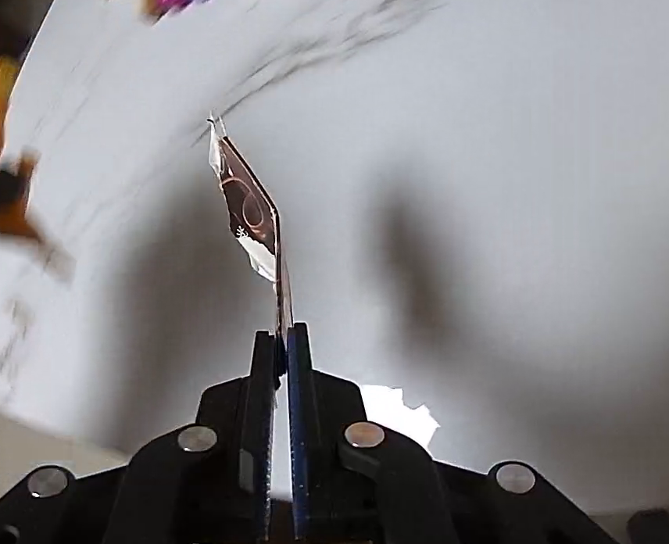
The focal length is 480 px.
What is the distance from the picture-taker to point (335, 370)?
0.749 ft

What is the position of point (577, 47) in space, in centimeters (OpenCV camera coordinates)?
(13.7, -11.8, 21.8)

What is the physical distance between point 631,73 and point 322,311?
0.207 m

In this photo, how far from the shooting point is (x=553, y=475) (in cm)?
17.7

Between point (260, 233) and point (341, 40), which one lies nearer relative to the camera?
point (260, 233)

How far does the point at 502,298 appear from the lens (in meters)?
0.206

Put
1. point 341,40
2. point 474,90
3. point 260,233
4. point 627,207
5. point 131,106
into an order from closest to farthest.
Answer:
point 260,233, point 627,207, point 474,90, point 341,40, point 131,106

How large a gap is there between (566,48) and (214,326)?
0.250 metres

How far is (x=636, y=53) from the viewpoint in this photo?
20.3 cm

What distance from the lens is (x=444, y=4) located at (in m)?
0.259

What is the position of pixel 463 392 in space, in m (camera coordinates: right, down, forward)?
(0.057, 0.053, 0.202)

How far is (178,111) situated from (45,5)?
3.052 m

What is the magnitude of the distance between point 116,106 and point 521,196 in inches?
13.12

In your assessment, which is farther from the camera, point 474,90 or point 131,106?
point 131,106

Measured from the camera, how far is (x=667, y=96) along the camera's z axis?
191 millimetres

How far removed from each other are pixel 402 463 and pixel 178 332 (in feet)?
0.728

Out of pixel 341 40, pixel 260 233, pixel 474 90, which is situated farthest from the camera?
pixel 341 40

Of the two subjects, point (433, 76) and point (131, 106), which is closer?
point (433, 76)

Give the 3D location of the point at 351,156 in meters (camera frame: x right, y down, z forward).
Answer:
(0.010, -0.062, 0.257)

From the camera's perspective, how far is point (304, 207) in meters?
0.261

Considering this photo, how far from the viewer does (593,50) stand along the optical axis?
21.4 centimetres

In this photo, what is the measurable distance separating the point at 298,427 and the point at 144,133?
1.035 feet

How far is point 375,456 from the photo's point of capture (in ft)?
0.251
